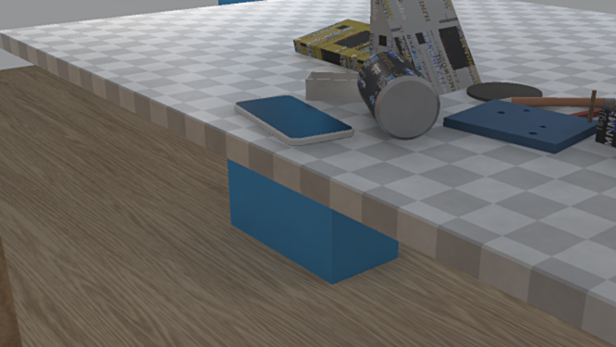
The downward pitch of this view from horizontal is 21 degrees.
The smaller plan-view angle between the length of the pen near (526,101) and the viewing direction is 87 degrees.
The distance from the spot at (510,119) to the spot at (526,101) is 3.6 inches.
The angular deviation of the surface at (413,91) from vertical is 0 degrees.
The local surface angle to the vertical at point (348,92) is 0 degrees.
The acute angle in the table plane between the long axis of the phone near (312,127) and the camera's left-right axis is 63 degrees.
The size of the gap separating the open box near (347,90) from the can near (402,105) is 1.0 inches.
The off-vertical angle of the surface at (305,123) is 90 degrees.
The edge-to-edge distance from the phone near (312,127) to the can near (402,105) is 0.9 inches.
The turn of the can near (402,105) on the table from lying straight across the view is 85 degrees.
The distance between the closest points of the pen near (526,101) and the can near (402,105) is 3.7 inches.
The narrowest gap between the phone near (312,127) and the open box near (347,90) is 0.6 inches.
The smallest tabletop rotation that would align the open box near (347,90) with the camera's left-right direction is 8 degrees.
